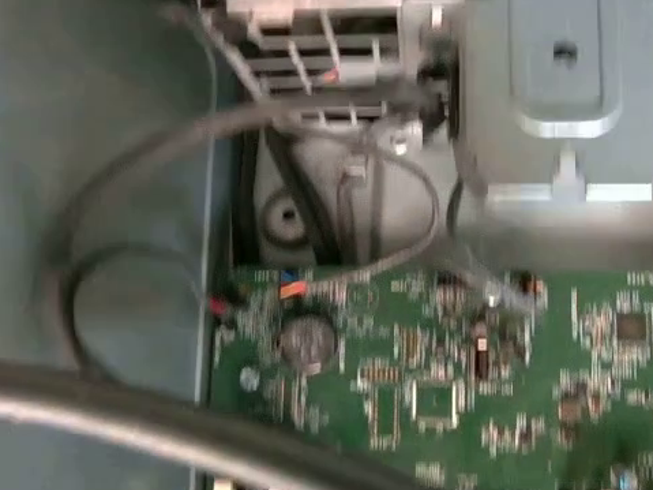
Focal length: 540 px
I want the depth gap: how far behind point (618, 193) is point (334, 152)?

About 12.0 cm

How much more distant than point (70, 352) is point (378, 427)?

About 8.1 cm

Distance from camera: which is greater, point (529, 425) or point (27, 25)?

Point (529, 425)

